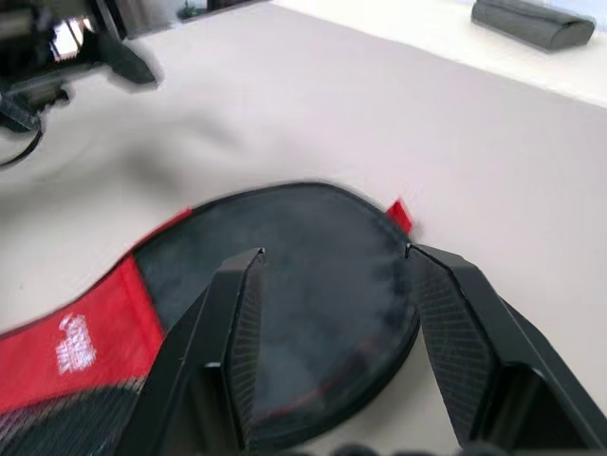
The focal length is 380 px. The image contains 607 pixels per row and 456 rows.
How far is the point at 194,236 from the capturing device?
0.805 ft

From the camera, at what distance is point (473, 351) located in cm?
6.6

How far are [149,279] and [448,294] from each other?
0.625 ft

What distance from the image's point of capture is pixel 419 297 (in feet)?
0.32

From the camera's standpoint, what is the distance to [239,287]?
0.07 m

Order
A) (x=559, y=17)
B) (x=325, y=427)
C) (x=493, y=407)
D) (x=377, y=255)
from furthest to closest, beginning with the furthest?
(x=559, y=17) → (x=377, y=255) → (x=325, y=427) → (x=493, y=407)

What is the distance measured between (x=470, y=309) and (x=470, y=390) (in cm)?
1.5

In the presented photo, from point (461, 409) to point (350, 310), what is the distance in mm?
122

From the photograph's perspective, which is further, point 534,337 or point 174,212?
point 174,212

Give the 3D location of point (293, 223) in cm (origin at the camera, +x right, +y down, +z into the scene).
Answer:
(-0.3, -0.4, 24.5)

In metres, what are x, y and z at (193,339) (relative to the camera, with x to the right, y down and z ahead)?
(-0.019, 0.020, 0.066)

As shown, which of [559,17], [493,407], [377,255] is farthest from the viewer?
[559,17]

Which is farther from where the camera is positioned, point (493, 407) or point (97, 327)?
point (97, 327)

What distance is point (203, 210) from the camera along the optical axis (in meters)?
0.26

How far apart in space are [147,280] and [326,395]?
127 mm

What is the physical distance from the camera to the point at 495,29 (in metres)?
0.56

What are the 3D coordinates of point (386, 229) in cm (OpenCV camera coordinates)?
(5.5, 0.0, 23.1)

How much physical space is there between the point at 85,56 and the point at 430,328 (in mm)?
265

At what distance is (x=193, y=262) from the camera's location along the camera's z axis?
23.0cm

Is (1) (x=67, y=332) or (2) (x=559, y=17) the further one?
(2) (x=559, y=17)

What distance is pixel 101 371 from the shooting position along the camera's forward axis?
183 mm

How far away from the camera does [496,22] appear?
560 millimetres

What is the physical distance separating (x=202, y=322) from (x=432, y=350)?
5.4cm
